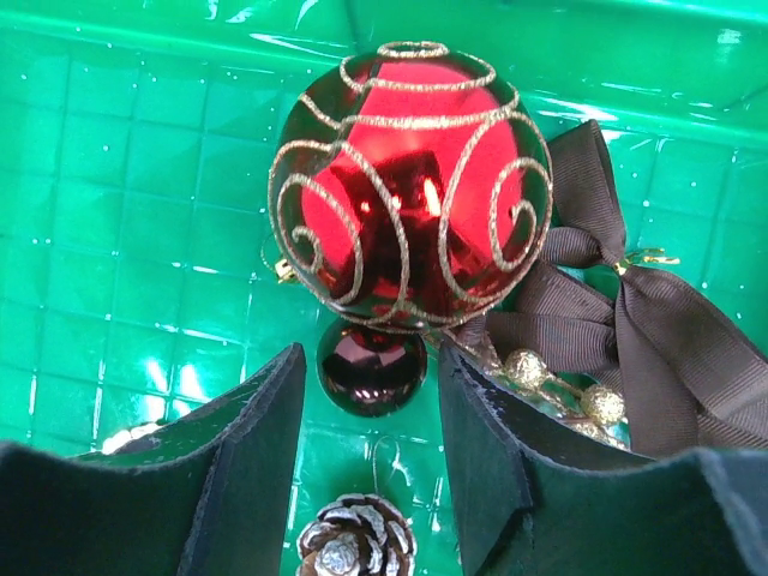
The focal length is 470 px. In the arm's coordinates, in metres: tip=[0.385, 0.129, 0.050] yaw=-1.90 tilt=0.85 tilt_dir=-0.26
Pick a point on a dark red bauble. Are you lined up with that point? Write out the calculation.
Dark red bauble: pixel (372, 371)
Where the gripper would land if it went straight down: (372, 355)
Offset right in the image ≈ 0.002 m
Offset up in the image ≈ -0.003 m
Image right, in the arm's axes = (cos(yaw), sin(yaw)) = (cos(-1.90), sin(-1.90)) = (-0.323, -0.946)
Image up, in the arm's axes = (-sin(yaw), cos(yaw)) = (0.946, -0.323)
Move = offset right × image right + offset up × image up = 0.002 × (-0.323, -0.946) + (-0.003) × (0.946, -0.323) = (-0.003, -0.001) m
Goal = tip + move = (0.385, 0.129) + (-0.003, -0.001) = (0.382, 0.128) m
Length of the move = √((-0.003)² + (-0.001)²) = 0.003 m
Lined up (within 0.02 m)? 0.003 < 0.02, so yes
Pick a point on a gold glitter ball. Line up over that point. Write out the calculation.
Gold glitter ball: pixel (601, 402)
Where the gripper would land if it went straight down: (372, 355)
Offset right in the image ≈ 0.073 m
Offset up in the image ≈ -0.014 m
Image right, in the arm's axes = (cos(yaw), sin(yaw)) = (cos(-1.90), sin(-1.90)) = (-0.323, -0.946)
Image up, in the arm's axes = (-sin(yaw), cos(yaw)) = (0.946, -0.323)
Move = offset right × image right + offset up × image up = 0.073 × (-0.323, -0.946) + (-0.014) × (0.946, -0.323) = (-0.037, -0.065) m
Goal = tip + move = (0.385, 0.129) + (-0.037, -0.065) = (0.348, 0.064) m
Length of the move = √((-0.037)² + (-0.065)²) = 0.075 m
Lined up before moving (within 0.02 m)? 0.075 ≥ 0.02, so no
